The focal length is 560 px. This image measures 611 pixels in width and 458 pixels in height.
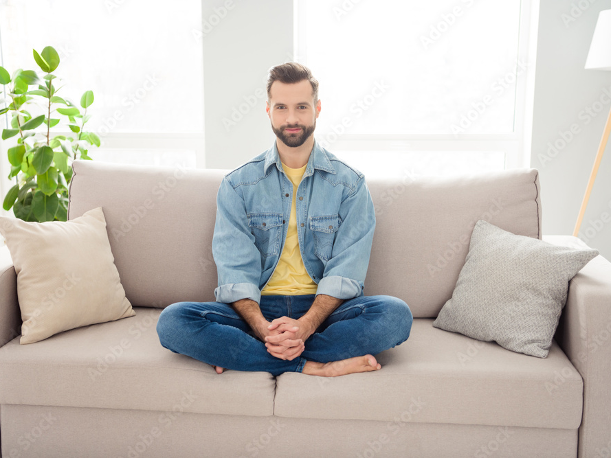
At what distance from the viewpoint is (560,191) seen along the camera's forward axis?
3041 mm

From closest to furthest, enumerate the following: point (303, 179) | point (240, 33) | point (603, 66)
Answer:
point (303, 179) < point (603, 66) < point (240, 33)

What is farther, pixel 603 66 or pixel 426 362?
pixel 603 66

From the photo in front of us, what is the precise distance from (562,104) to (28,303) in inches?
106

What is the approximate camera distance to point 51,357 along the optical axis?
165 centimetres

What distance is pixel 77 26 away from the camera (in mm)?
3288

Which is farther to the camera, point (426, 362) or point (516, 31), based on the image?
point (516, 31)

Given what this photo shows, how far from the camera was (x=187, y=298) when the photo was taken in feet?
6.64

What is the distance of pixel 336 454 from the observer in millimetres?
1635

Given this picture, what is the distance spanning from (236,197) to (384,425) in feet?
2.86

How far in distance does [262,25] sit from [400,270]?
1730 mm

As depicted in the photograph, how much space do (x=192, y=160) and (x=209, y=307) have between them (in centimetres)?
181

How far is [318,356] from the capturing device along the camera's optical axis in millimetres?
1651

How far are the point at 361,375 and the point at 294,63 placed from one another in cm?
104

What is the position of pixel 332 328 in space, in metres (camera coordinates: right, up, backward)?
(0.08, -0.30, -1.67)

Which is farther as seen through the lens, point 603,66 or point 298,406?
point 603,66

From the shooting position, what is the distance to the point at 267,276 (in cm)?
188

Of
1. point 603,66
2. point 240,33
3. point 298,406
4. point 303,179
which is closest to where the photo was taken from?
point 298,406

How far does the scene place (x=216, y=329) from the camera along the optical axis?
162 centimetres

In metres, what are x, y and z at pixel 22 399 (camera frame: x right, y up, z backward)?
(-0.84, -0.51, -1.65)

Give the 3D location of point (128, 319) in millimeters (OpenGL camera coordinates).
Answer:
(-610, -313, -1927)

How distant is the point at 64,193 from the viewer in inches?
115

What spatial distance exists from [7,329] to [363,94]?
87.5 inches
